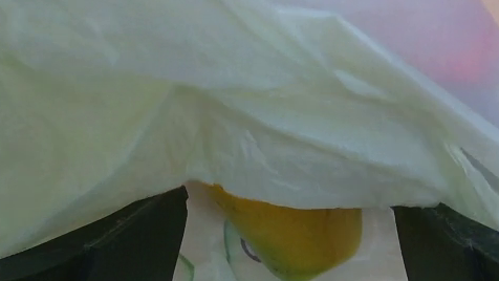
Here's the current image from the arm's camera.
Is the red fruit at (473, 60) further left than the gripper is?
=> Nope.
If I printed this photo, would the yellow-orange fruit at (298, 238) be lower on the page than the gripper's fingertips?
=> Yep.
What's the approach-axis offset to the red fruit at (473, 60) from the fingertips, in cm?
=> Approx. 7.7 cm.
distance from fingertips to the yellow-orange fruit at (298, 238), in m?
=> Approx. 0.026 m.
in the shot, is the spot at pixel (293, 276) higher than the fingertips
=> Nope.
